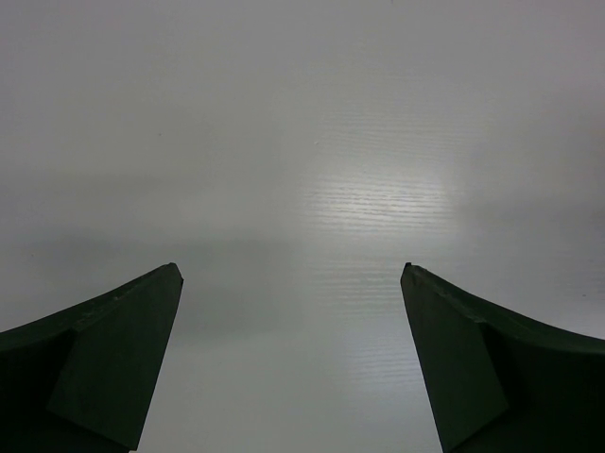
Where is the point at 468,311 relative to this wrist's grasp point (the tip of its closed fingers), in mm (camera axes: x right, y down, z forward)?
(47, 3, -57)

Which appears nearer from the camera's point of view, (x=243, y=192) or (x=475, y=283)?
(x=243, y=192)

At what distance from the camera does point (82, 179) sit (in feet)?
0.882

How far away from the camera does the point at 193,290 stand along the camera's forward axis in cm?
28.3

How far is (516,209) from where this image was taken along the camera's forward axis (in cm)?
31.4

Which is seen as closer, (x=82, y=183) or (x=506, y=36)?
(x=82, y=183)

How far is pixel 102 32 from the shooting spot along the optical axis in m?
0.266

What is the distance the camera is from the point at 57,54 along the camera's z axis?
0.862 feet

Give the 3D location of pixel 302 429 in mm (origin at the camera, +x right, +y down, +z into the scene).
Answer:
(-3, 165, 299)

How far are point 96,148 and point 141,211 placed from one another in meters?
0.056

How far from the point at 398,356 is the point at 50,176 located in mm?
302

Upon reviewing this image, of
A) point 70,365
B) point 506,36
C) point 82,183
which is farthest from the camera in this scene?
point 506,36

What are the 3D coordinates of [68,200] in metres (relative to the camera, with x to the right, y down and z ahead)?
(-0.174, -0.019, 0.268)

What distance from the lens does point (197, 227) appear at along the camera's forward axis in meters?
0.281

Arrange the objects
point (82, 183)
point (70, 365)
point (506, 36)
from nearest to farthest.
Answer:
point (70, 365)
point (82, 183)
point (506, 36)

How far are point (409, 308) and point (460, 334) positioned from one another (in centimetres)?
4.7

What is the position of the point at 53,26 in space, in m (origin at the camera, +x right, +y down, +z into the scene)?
(-0.180, -0.143, 0.262)

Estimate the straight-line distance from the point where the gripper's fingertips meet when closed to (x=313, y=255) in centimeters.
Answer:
14.5

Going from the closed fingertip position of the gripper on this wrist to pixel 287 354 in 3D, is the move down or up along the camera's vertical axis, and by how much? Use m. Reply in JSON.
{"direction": "down", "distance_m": 0.083}

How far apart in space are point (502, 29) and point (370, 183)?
17.1 centimetres

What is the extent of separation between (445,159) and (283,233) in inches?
5.76

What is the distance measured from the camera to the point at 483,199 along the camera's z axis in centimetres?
31.0

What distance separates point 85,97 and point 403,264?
10.74 inches

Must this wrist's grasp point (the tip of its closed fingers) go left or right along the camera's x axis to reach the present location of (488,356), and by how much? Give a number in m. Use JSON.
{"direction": "right", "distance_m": 0.046}

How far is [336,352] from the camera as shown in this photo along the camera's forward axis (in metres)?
0.300

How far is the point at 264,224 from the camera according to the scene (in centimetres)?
28.7

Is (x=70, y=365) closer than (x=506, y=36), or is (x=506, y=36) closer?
(x=70, y=365)
